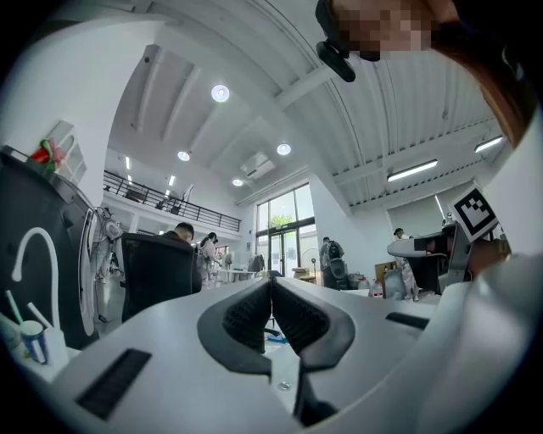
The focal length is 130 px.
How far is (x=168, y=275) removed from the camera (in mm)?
646

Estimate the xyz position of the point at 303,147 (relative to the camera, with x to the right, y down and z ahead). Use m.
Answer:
(0.490, -1.009, 1.755)

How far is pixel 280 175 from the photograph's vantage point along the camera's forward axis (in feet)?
21.079

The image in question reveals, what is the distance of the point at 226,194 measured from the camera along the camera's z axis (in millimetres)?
7562

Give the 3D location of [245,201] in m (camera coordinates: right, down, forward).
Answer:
(-1.545, -0.878, 7.872)

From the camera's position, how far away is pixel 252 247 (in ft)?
22.459

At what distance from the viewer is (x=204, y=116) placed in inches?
160.67

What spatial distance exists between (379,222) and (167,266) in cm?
515.1

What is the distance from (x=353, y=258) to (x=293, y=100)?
14.911 feet

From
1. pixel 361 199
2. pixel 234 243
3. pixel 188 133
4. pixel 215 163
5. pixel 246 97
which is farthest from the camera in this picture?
pixel 234 243

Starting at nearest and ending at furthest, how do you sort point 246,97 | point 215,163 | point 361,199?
point 246,97 → point 361,199 → point 215,163

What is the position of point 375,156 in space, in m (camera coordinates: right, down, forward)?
(2.130, -1.201, 2.041)

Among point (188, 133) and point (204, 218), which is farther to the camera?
point (204, 218)

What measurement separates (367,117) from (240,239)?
25.205ft

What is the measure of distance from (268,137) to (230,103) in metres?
2.019

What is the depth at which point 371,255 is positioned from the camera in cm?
342.5

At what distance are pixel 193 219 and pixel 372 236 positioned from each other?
25.071 feet

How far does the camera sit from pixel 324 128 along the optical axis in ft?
5.541

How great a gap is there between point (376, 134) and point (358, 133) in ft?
1.180

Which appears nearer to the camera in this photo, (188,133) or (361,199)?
(361,199)

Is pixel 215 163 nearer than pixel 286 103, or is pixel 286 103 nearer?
pixel 286 103

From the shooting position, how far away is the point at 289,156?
5.821 m

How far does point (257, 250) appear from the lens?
270.88 inches
